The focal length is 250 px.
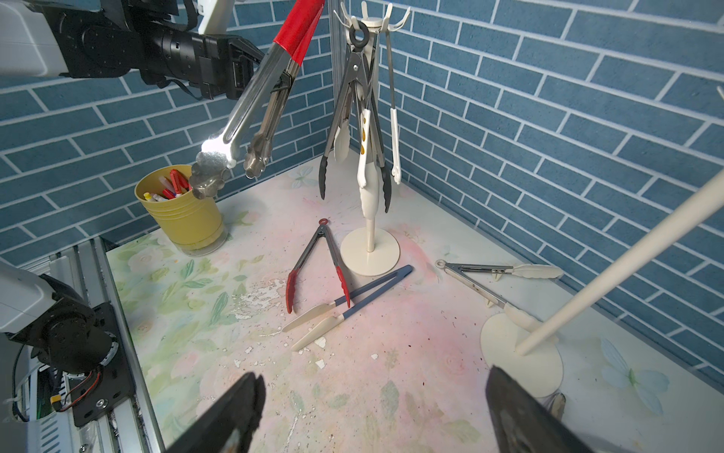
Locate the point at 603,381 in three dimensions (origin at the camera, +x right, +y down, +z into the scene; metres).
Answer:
(0.422, 0.242, 0.449)

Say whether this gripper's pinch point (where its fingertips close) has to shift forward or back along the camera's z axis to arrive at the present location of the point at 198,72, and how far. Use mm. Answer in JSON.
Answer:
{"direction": "forward", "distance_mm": 219}

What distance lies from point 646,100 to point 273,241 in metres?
0.72

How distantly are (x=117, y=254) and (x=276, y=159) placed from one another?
0.46 metres

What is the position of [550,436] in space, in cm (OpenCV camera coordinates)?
(4.6, 4.7, 6.3)

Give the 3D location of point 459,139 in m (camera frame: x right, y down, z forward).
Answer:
(0.234, -0.220, 0.631)

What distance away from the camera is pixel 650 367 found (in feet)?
1.53

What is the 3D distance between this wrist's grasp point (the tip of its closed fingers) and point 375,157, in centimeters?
32.5

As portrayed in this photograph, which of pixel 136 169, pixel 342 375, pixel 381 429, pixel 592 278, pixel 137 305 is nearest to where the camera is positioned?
pixel 381 429

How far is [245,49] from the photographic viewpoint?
332mm

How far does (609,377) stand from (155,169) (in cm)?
103.6

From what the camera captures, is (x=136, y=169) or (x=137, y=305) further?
(x=136, y=169)

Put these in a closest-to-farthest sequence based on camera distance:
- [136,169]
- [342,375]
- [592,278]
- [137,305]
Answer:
[342,375]
[137,305]
[592,278]
[136,169]

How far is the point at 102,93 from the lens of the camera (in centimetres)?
49.2

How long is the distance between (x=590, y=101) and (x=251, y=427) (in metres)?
0.60

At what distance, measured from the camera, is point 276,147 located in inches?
31.72

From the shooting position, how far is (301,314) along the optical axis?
507 millimetres

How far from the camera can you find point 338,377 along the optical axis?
0.44 metres

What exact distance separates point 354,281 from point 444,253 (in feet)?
0.75

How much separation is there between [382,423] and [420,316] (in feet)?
0.62

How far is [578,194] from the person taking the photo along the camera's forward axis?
1.640ft

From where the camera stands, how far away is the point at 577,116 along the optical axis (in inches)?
17.61

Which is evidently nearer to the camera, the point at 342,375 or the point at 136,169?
the point at 342,375

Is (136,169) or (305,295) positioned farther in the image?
(136,169)

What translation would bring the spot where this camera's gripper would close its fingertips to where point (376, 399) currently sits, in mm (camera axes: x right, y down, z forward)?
(18, 201, 322)

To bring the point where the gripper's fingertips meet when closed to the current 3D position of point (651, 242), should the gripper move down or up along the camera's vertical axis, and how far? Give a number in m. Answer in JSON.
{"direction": "up", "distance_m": 0.045}

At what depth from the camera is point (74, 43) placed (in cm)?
25.3
